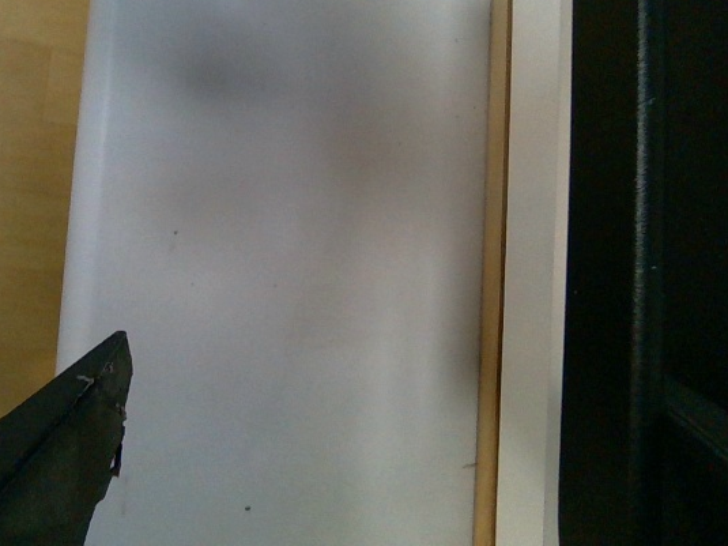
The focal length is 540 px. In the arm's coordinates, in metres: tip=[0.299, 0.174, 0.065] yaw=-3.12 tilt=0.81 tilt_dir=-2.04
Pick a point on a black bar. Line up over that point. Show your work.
Black bar: at (640, 234)
Going straight down, the gripper lands at: (175, 330)
Offset right in the image ≈ 0.029 m
Offset up in the image ≈ 0.018 m
Image right, in the arm's axes = (cos(yaw), sin(yaw)) = (cos(-3.12), sin(-3.12)) = (-1.000, -0.022)
Image up, in the arm's axes = (-sin(yaw), cos(yaw)) = (0.022, -1.000)
Move = offset right × image right + offset up × image up = 0.029 × (-1.000, -0.022) + 0.018 × (0.022, -1.000) = (-0.029, -0.019) m
Target = tip + move = (0.299, 0.174) + (-0.029, -0.019) = (0.270, 0.155) m
Distance to move = √((-0.029)² + (-0.019)²) = 0.035 m
Already lined up (within 0.02 m)? 0.035 ≥ 0.02, so no
